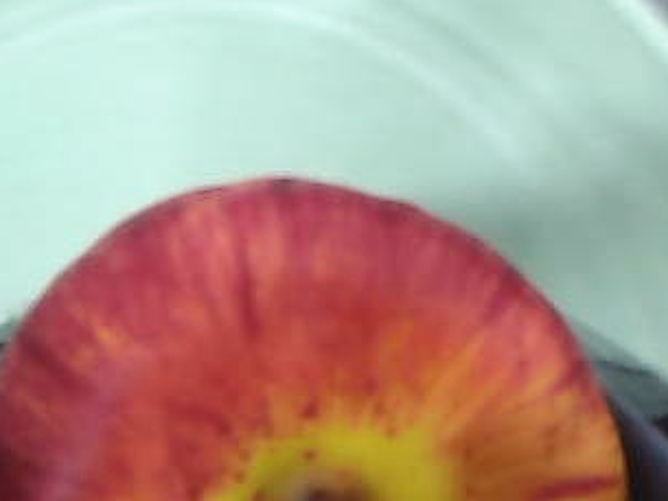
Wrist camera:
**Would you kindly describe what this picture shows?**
A close-up, slightly blurry view of a red and yellow apple in front of a pale, greenish-white surface with faint curved lines.

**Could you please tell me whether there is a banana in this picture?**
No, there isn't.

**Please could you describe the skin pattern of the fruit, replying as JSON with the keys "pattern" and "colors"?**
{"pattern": "streaks radiating outward from the center", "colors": ["red", "orange", "yellow"]}

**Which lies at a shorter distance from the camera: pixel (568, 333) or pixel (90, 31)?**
pixel (568, 333)

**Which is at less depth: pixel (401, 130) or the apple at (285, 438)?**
apple at (285, 438)

